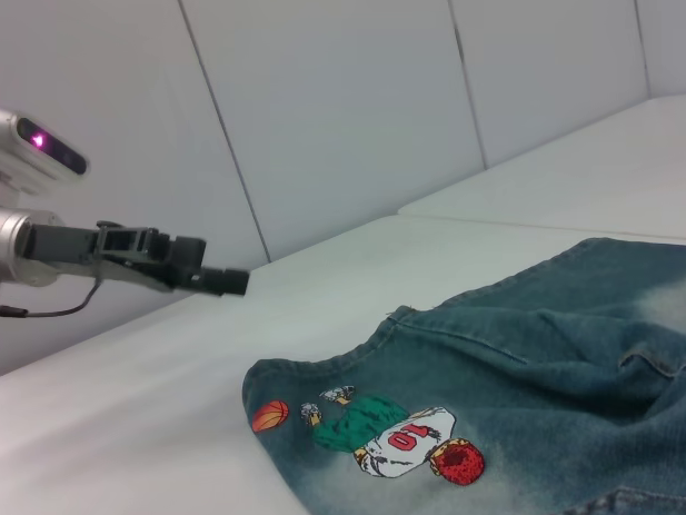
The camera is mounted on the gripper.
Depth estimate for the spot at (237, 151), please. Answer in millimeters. approximately 906 millimeters
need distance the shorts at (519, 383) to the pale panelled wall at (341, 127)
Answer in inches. approximately 25.2 inches
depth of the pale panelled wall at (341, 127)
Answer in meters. approximately 0.964 meters
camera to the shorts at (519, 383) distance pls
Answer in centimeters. approximately 38.8 centimeters
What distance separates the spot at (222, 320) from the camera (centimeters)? approximately 74.9 centimeters
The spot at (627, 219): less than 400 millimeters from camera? no
